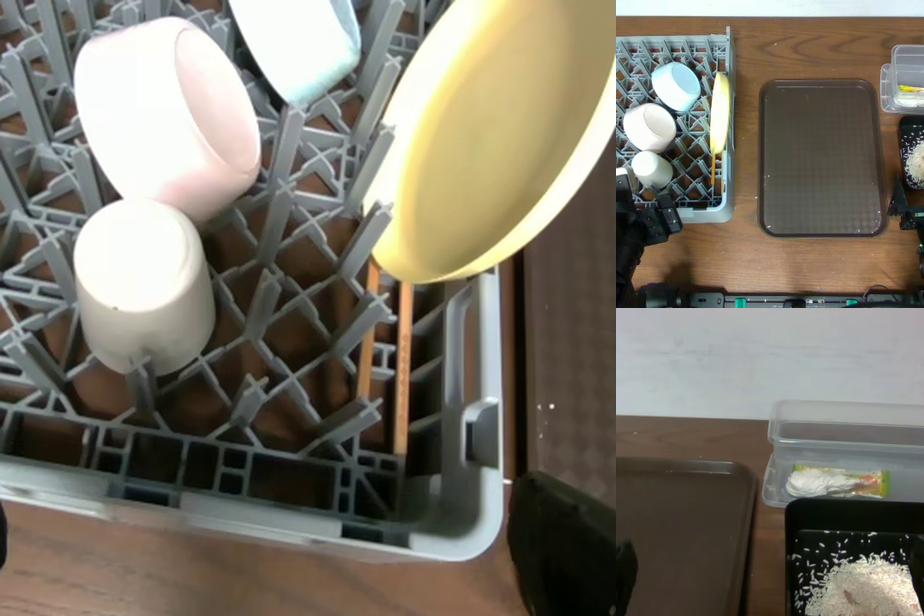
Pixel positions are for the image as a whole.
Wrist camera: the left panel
[request] Compute the distance along the gripper's forward axis from the finger tips to the chopsticks at pixel 400,370. Reply in plain English.
[reply] Approx. 21.4 cm.
[request] Quick one: gripper-relative move to the plate at pixel 503,139, all three components? Reply in plain English.
[reply] Looks like 13.4 cm to the right, 2.4 cm up and 23.2 cm forward.
[request] Determine how far the end effector tips are from the blue bowl at pixel 296,42. Reply in plain English.
[reply] That's about 30.2 cm.
[request] My fingers vs the chopsticks at pixel 400,370: how far apart, left to right? Reply in plain English.
[reply] Roughly 9.0 cm to the right for the chopsticks at pixel 400,370.
